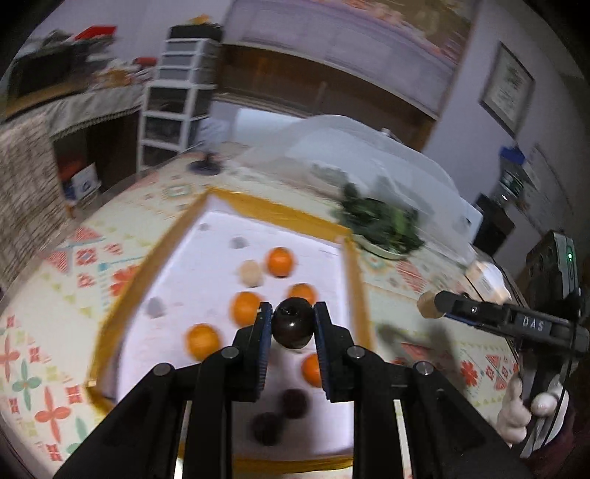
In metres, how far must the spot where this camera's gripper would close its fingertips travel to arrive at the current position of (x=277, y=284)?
0.141

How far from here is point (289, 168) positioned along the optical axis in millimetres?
500

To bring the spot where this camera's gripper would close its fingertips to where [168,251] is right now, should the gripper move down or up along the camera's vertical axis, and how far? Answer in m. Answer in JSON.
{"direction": "up", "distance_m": 0.034}

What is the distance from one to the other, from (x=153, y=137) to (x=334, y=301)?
4.952ft

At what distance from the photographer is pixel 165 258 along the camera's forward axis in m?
0.226

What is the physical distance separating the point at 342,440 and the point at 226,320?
16.4cm

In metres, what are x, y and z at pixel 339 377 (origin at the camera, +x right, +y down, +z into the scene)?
(0.016, 0.044, 0.068)

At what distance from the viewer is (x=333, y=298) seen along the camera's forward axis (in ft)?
0.927

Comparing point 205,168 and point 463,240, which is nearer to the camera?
point 205,168

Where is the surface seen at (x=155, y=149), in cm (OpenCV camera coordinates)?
(-90.3, -66.1, 118.1)

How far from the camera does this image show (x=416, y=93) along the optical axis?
102.7 cm

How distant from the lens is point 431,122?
113.3 centimetres

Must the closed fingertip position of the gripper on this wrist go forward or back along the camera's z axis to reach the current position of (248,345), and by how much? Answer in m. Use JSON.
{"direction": "back", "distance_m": 0.045}

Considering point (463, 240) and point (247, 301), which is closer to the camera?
point (247, 301)

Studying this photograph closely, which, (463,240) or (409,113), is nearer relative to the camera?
(463,240)

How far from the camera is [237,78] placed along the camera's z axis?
123.2 cm

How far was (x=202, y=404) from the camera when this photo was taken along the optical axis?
0.050 metres

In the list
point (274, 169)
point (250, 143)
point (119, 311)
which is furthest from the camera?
point (250, 143)

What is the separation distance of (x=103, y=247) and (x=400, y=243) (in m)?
0.494

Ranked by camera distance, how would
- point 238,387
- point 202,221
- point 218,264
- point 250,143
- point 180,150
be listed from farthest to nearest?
1. point 180,150
2. point 250,143
3. point 202,221
4. point 218,264
5. point 238,387

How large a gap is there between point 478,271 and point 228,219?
608 millimetres

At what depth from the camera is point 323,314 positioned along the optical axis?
0.348ft

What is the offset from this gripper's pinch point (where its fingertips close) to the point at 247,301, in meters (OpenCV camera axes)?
(-0.041, 0.013, 0.071)

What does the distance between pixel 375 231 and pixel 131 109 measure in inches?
59.23

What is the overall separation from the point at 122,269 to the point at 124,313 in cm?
8.2

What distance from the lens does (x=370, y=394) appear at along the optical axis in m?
0.054

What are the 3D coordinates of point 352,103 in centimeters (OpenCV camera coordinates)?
(39.5, -98.0, 124.7)
